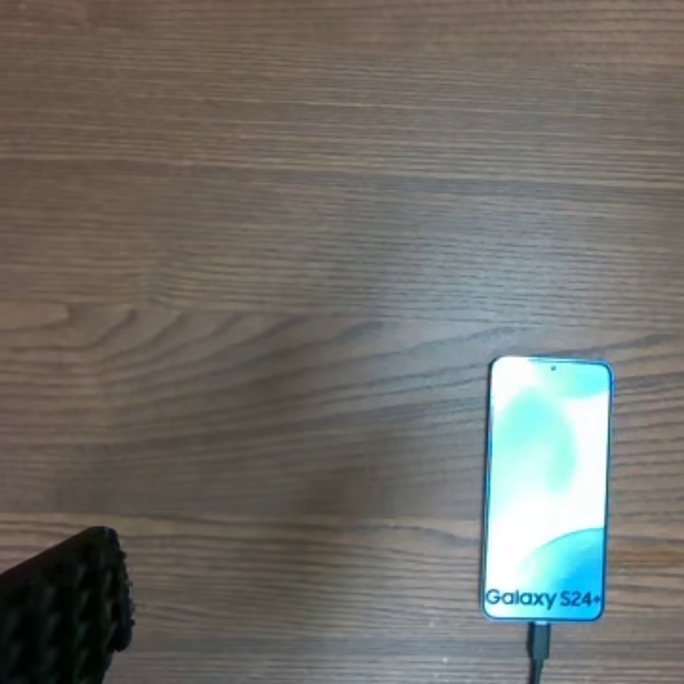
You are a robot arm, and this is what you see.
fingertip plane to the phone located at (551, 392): 253 millimetres.
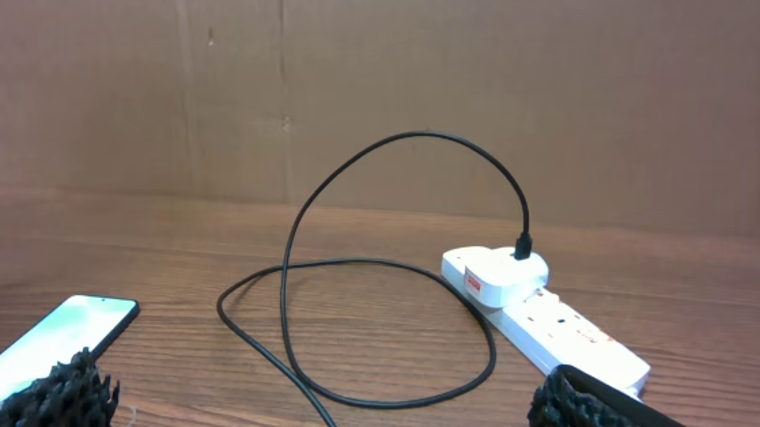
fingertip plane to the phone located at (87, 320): 248 millimetres.
